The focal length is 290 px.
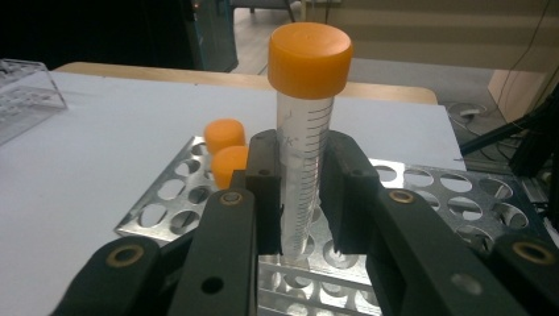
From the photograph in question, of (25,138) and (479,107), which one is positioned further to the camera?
(479,107)

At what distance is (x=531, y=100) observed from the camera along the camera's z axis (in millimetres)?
1309

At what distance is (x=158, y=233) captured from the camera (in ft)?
0.55

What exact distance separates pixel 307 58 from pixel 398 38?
1541 mm

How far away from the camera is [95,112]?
44.0cm

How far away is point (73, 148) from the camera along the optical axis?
36.7cm

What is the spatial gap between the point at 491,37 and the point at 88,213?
1587 millimetres

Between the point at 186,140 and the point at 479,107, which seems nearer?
the point at 186,140

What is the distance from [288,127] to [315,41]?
0.081 feet

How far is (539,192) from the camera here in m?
1.19

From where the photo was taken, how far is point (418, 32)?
1333mm

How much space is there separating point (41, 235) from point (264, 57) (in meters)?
2.46

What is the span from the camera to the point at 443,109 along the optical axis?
400 mm

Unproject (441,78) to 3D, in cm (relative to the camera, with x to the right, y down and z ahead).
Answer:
(114.8, -56.5, 202.1)

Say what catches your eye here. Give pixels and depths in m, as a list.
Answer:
- raised tube [303, 132]: 0.080 m

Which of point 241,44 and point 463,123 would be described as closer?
point 463,123

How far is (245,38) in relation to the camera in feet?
9.77

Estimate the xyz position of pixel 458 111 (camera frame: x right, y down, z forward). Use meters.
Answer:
(1.060, -0.276, 1.687)
